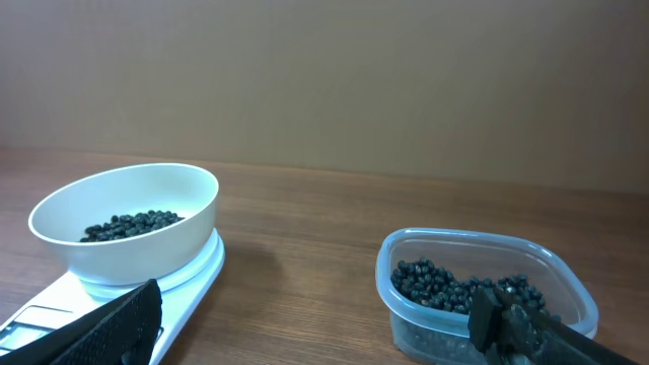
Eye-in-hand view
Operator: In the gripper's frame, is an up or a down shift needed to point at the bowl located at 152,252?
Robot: down
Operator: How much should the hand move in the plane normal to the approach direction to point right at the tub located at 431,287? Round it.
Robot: right by 10cm, down by 15cm
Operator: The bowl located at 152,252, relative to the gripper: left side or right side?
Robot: left
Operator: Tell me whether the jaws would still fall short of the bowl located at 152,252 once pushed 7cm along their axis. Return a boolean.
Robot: true
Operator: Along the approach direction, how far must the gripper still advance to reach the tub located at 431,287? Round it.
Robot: around 17cm
